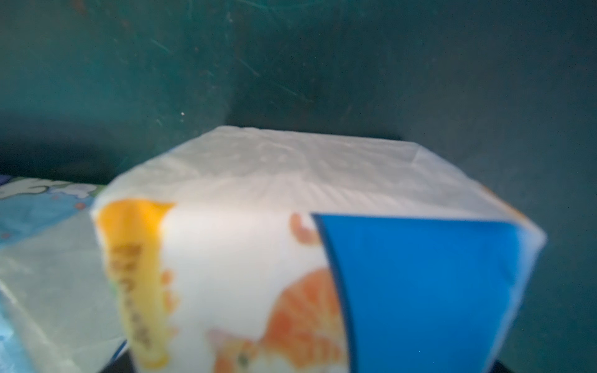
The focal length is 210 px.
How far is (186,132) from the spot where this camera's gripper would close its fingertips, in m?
0.091

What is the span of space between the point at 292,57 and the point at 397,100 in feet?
0.167

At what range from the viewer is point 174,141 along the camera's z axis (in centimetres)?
10.5

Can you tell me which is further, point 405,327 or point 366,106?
point 366,106

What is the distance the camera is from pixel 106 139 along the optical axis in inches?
4.18

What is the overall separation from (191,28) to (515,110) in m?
0.149

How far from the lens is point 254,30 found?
8.9 cm

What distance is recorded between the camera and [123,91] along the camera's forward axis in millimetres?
99

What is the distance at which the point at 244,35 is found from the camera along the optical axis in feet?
0.294

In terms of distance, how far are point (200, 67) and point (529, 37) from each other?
0.141m

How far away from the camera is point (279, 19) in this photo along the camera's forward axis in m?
0.087

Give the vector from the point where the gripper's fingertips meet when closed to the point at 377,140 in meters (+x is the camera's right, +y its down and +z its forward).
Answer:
(0.038, -0.067, 0.007)

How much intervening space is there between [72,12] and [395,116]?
148mm

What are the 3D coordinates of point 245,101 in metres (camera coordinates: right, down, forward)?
(-0.025, -0.033, 0.098)

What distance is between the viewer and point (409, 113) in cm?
9.8

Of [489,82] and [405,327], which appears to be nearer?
[405,327]

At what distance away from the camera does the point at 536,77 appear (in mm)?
91

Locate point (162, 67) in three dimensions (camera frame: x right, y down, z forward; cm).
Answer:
(-6.2, -4.6, 9.5)

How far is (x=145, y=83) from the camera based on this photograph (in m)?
0.097

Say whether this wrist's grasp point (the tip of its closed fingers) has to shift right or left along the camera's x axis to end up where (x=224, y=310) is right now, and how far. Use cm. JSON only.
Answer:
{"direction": "left", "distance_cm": 1.9}

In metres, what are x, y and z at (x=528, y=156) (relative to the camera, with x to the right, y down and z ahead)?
(0.112, -0.009, 0.102)

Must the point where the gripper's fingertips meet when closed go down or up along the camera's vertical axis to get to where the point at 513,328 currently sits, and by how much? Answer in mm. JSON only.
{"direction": "down", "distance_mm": 43}

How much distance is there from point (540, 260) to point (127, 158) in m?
0.235

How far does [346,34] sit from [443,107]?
0.178 feet

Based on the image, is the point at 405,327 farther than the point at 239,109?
No
